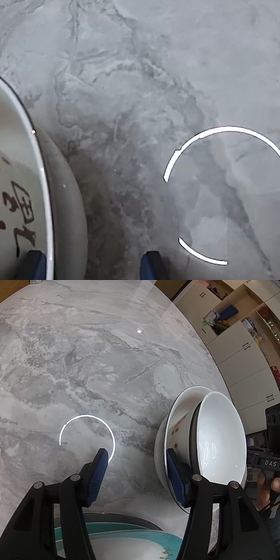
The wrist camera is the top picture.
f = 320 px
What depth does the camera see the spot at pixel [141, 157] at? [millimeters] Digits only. 139
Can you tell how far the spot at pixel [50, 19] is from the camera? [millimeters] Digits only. 187
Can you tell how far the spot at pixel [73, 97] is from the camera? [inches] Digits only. 6.4
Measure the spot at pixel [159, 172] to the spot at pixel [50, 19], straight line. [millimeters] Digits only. 124
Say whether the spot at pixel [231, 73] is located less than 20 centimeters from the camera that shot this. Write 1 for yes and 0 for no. 1
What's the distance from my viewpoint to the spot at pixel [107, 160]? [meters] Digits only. 0.145
